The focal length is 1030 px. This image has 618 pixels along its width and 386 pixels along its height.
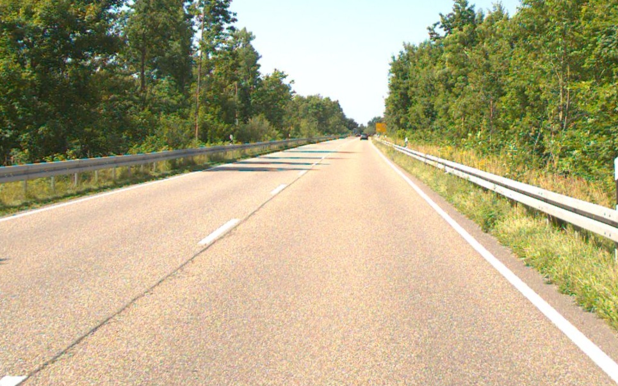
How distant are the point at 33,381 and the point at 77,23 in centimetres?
3385

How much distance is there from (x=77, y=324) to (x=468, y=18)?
62.0 m

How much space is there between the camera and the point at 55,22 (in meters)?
38.9

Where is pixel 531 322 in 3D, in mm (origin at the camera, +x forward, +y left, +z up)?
(8504, -1835, -1018)

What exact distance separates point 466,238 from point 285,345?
816 cm

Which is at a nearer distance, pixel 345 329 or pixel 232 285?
pixel 345 329

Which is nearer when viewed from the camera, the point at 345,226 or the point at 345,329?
the point at 345,329

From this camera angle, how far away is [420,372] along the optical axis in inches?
266

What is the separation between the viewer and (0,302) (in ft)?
31.6

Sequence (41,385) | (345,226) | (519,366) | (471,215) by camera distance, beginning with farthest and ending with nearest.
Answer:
(471,215) > (345,226) > (519,366) > (41,385)

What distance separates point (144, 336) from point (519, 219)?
8.29 m

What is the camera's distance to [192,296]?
9820 millimetres

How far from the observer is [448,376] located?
6593 millimetres

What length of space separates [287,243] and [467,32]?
53.8 meters

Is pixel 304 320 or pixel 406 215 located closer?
pixel 304 320

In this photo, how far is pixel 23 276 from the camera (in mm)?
11140

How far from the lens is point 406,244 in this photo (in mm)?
14445

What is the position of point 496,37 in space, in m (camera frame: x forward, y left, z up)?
(55.60, -10.23, 8.08)

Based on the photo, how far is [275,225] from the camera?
17.4 meters

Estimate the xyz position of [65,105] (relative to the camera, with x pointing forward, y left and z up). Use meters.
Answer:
(41.11, 9.55, 3.26)

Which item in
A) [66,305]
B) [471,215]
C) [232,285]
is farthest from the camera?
[471,215]

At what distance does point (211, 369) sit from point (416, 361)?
139cm

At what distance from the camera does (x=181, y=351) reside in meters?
7.39
